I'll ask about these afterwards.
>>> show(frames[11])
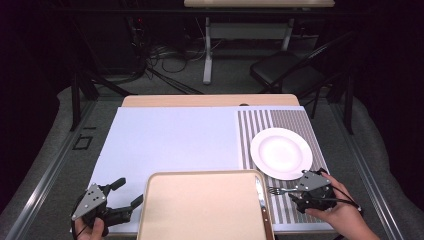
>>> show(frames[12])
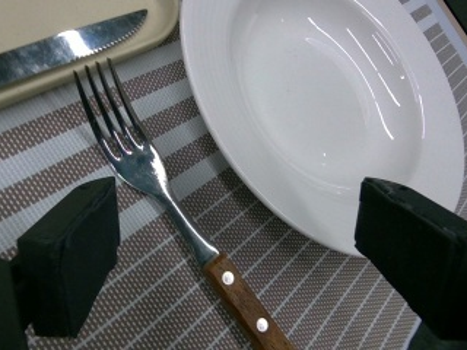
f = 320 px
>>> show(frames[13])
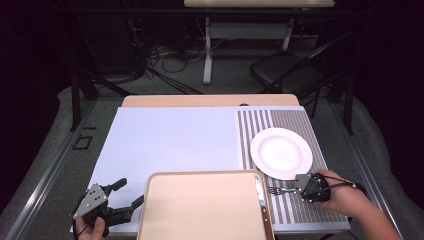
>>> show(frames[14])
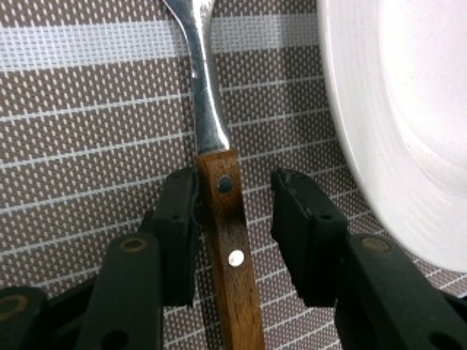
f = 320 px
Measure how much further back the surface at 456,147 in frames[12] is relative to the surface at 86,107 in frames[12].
9 cm.

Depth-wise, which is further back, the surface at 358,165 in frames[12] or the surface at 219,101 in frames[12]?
The surface at 358,165 in frames[12].

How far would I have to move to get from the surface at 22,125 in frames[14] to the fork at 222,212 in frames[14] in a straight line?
6 cm.

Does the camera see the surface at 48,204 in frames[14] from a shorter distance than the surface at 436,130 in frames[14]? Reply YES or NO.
YES.

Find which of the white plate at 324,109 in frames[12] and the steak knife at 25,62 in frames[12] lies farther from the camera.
The white plate.

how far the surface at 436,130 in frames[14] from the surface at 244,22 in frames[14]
10 cm.

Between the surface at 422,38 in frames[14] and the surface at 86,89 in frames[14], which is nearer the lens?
The surface at 86,89 in frames[14].

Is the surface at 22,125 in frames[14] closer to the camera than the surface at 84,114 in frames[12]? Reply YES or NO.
YES.

